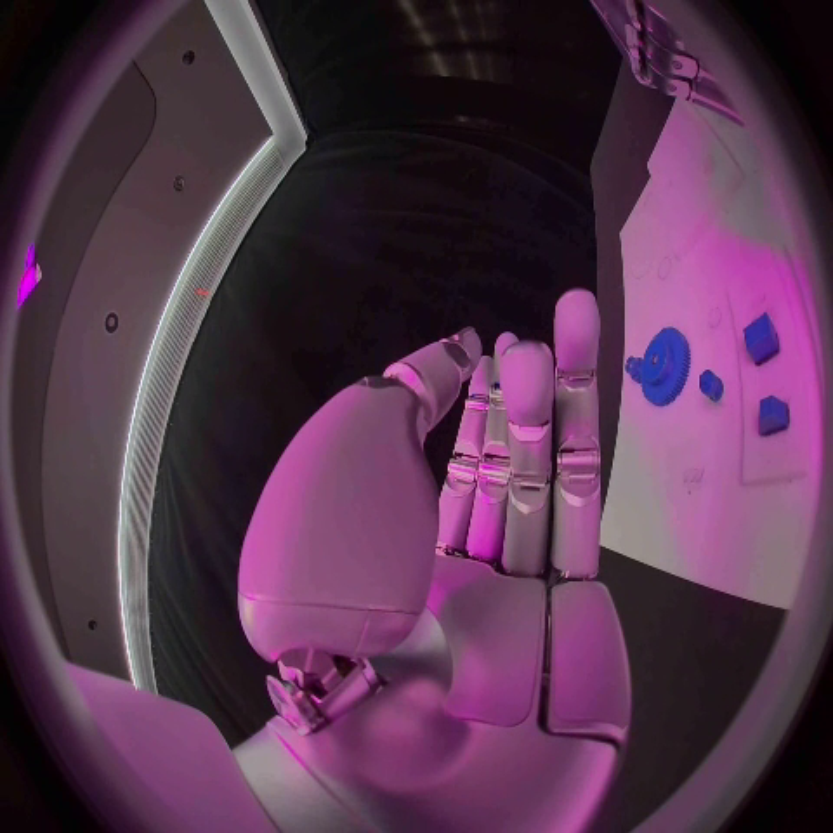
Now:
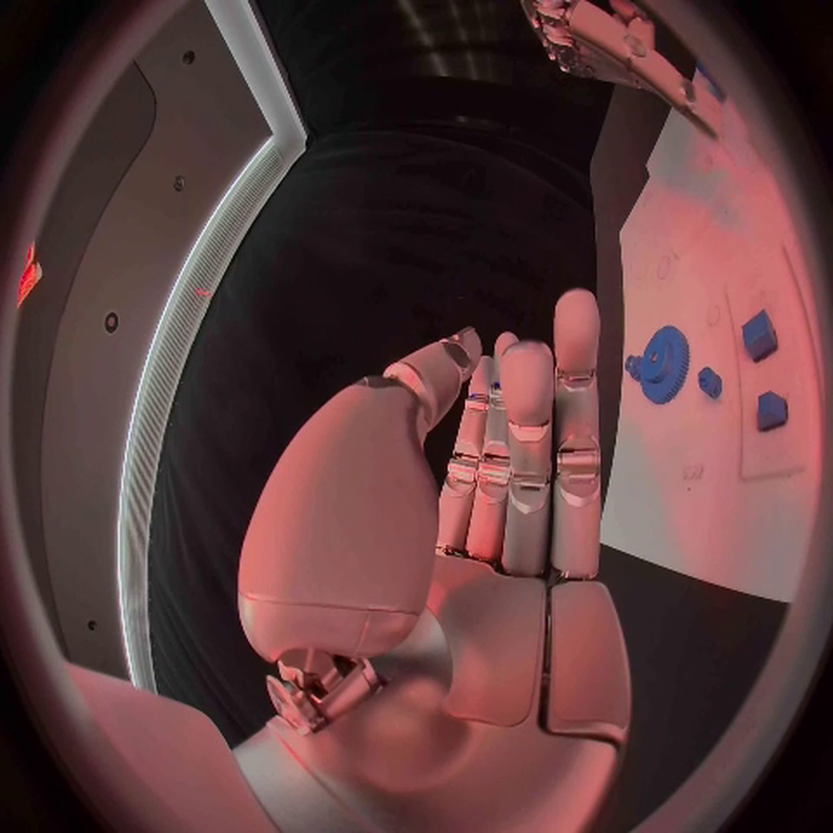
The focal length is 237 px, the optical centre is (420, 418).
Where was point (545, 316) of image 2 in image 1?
[545, 316]
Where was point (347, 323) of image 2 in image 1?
[347, 323]
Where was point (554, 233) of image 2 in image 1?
[554, 232]
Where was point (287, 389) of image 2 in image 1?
[286, 389]
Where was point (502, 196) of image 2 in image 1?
[502, 196]
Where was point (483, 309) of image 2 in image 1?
[483, 309]
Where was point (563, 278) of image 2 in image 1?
[562, 277]
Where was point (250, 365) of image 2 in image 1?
[250, 365]
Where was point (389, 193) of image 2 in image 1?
[389, 192]
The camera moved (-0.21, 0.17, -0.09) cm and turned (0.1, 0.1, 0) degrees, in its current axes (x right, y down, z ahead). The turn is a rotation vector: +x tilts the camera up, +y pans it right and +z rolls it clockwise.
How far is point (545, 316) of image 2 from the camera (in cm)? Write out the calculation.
Same point in image 1: (545, 316)
Lens distortion: too large to triangulate
Estimated depth ≈ 57.2 cm
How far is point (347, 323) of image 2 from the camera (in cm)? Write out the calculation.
Same point in image 1: (347, 323)
Lens distortion: too large to triangulate
Estimated depth ≈ 69.7 cm
